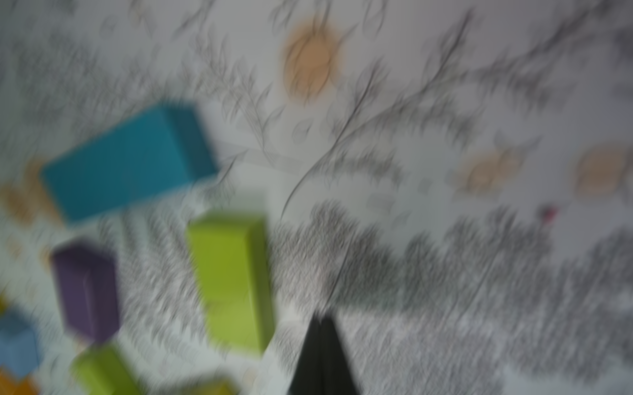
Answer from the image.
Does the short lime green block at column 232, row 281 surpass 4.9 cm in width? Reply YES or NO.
NO.
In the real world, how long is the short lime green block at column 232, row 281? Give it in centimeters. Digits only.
6.2
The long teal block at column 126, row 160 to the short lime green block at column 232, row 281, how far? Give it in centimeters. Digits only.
6.4
